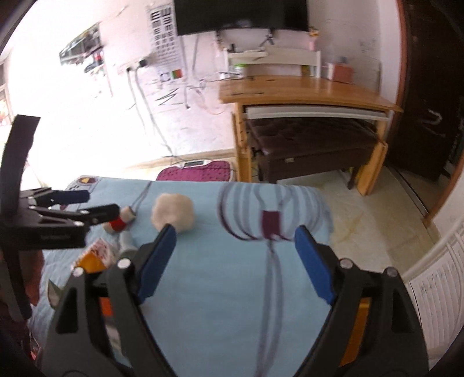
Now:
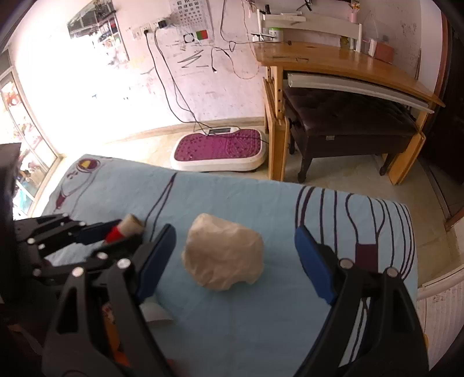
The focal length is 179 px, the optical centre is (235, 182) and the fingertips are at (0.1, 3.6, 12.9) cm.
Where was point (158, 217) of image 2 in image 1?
[139, 207]
